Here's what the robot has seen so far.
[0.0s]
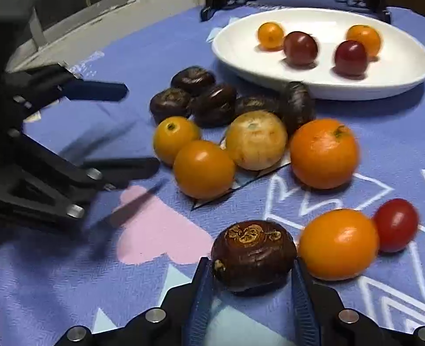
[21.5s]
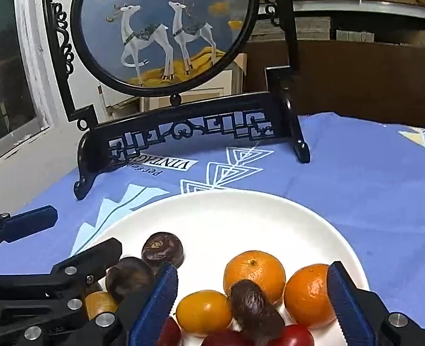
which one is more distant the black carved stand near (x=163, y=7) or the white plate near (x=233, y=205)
The black carved stand

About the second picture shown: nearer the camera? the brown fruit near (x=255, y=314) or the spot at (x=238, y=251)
The brown fruit near (x=255, y=314)

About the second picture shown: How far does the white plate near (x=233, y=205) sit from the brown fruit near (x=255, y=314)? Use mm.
About 150 millimetres

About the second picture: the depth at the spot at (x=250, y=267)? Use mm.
About 177 millimetres

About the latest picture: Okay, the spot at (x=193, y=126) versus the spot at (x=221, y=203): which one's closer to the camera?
The spot at (x=221, y=203)

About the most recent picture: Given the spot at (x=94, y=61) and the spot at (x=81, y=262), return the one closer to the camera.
The spot at (x=81, y=262)

